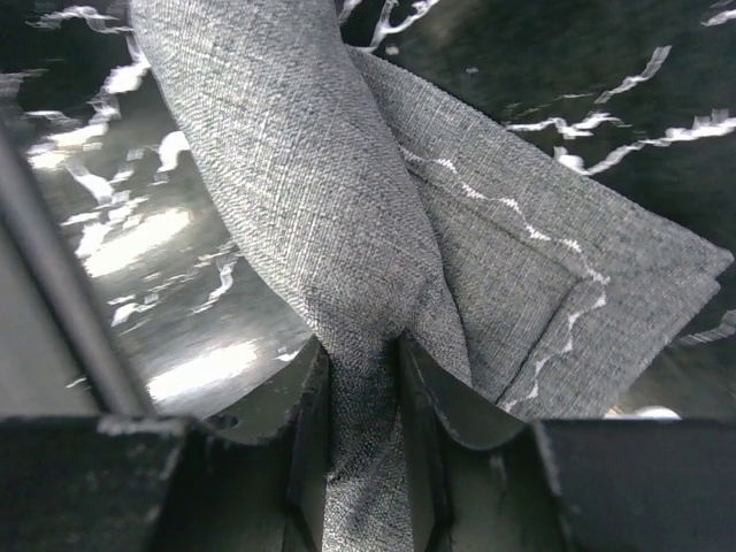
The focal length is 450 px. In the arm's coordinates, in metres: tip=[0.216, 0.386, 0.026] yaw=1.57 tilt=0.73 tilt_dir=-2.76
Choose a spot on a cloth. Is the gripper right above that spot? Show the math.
Cloth: at (382, 204)
Going straight down, the gripper lands at: (381, 325)
Error right in the image ≈ 0.012 m
Error up in the image ≈ 0.045 m
Image right, in the arm's axes = (cos(yaw), sin(yaw)) = (cos(1.57), sin(1.57)) = (0.001, 1.000)
Image up, in the arm's axes = (-sin(yaw), cos(yaw)) = (-1.000, 0.001)
Move = error right × image right + error up × image up = 0.012 × (0.001, 1.000) + 0.045 × (-1.000, 0.001) = (-0.045, 0.012) m
Target = tip + move = (0.216, 0.386) + (-0.045, 0.012) = (0.171, 0.398) m
Length of the move = √((-0.045)² + 0.012²) = 0.047 m
Lined up (within 0.02 m)? 0.047 ≥ 0.02, so no
